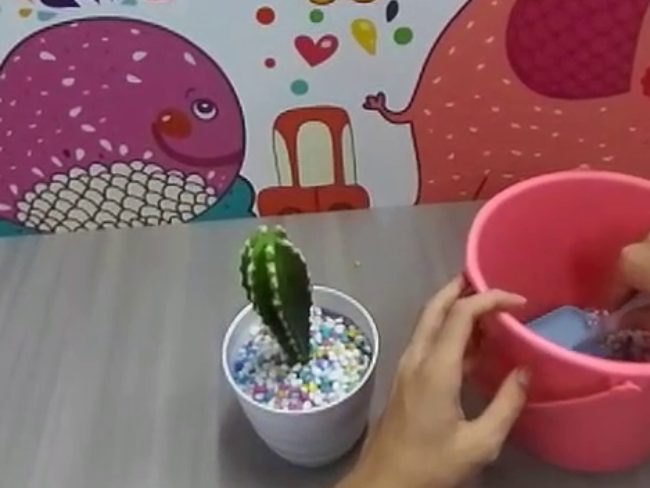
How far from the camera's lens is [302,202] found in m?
0.88

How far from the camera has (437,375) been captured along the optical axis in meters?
0.50

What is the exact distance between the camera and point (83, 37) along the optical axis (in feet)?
2.40

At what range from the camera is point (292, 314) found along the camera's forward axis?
1.809 feet

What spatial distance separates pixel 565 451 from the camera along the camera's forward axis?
0.61 m

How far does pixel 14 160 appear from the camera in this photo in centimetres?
83.7

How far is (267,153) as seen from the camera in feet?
2.73

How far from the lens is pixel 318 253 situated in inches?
33.38

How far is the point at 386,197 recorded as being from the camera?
0.88m
